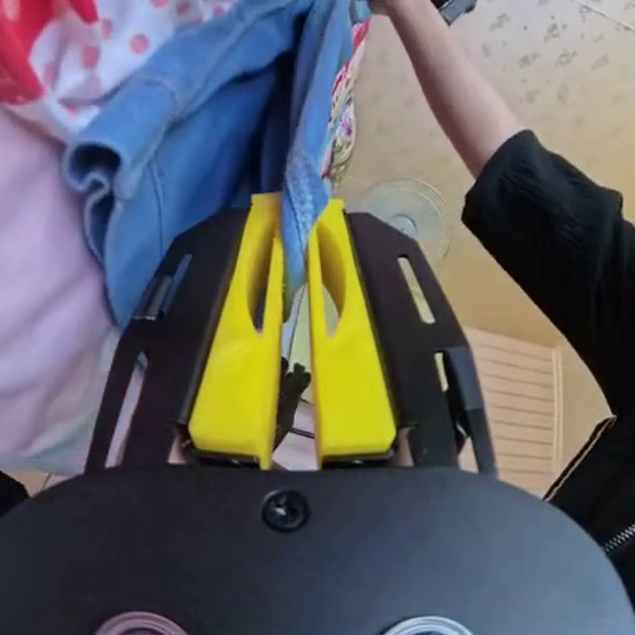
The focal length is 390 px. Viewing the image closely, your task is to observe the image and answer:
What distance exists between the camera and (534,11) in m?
0.930

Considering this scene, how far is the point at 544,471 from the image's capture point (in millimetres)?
2532

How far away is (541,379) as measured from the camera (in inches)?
109.13

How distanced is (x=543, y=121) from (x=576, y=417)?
2152 millimetres

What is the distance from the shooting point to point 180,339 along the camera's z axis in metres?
0.081

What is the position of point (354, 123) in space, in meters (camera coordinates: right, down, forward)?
(0.164, -0.795, 1.484)

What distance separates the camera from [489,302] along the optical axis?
8.354 feet

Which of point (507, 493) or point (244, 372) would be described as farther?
point (244, 372)

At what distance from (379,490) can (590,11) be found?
159.7 cm

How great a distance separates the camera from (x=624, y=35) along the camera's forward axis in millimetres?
884

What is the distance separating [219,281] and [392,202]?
146.9 cm

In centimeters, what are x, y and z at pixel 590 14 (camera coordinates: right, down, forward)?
(98.1, -95.3, 87.0)

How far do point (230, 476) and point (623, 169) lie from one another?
6.751ft

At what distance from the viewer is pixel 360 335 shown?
85 mm

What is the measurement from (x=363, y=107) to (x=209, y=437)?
166.8cm

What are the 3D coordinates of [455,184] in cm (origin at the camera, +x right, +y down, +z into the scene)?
(67.4, -60.7, 173.3)

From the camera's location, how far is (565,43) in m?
0.996

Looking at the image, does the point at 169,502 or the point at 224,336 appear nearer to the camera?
the point at 169,502

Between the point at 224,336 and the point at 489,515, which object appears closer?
the point at 489,515

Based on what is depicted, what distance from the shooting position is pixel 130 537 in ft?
0.168
